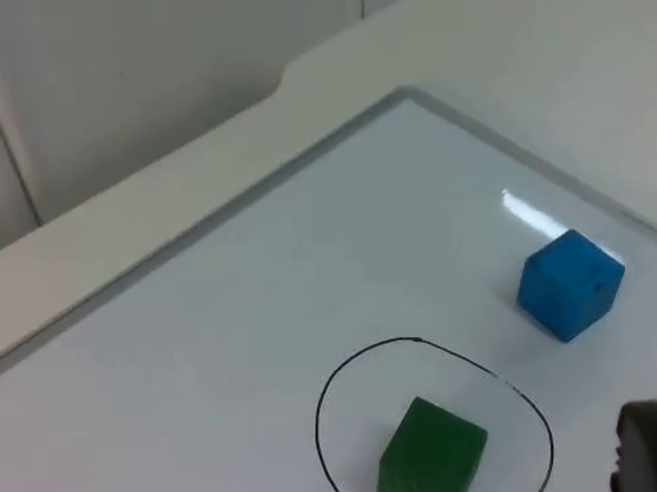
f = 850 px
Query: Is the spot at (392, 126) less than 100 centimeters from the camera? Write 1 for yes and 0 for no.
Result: 1
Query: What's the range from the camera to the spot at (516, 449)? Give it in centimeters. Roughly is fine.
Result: 56 centimeters.
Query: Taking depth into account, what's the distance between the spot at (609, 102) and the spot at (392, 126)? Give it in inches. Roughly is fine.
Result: 8 inches.
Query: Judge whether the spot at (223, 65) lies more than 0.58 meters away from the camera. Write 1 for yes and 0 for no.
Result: 1
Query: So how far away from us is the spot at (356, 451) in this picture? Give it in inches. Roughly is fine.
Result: 22 inches.
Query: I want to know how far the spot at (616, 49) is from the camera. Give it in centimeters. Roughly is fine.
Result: 86 centimeters.
